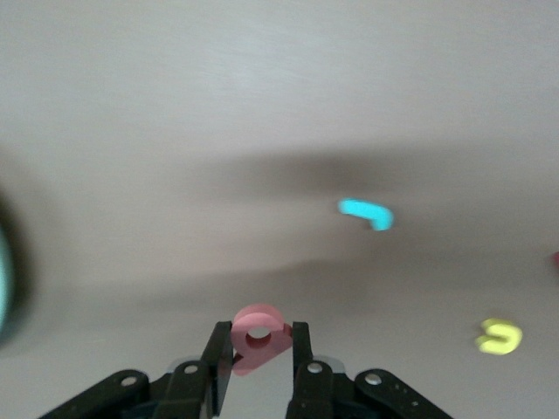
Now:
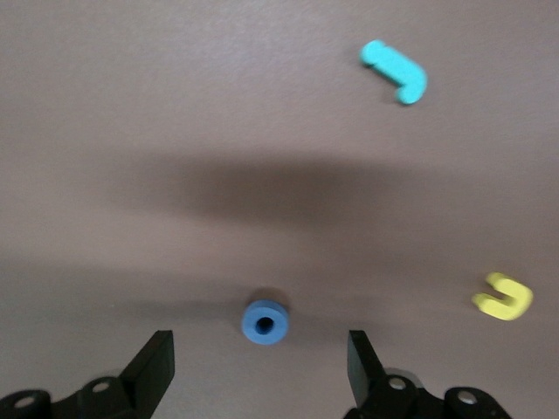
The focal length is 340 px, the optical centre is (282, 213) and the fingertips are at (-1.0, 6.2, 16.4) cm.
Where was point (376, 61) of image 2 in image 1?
[353, 211]
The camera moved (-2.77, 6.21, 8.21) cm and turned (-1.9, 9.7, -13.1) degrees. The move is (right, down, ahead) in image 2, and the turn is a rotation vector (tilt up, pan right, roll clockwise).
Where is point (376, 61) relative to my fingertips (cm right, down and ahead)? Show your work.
Same point in image 1: (353, 211)
Lens distortion: small
Without the rotation = (353, 211) rotated by (1.9, -9.7, 13.1) degrees = (295, 209)
Parallax in y = 209 - 61 = 148 px
Pixels from centre = 209 - 213 = -4 px
Depth = (focal length * move down - pixels from centre * move ahead) / parallax = (340 * 6.21 - (-4) * 8.21) / 148 = (2111.4 - (-32.84)) / 148 = 2144.24 / 148 = 14.5 cm
Right of the camera = (x - centre x) * depth / focal length = (376 - 282) * 14.5 / 340 = 4.0 cm
Down from the camera = (y - centre y) * depth / focal length = (61 - 213) * 14.5 / 340 = -6.5 cm
Offset = (right, down, depth) - fingertips = (4.0, -6.5, 14.5) - (-1.0, 6.2, 16.4) = (5.0, -12.7, -1.9) cm
Between the fingers? no
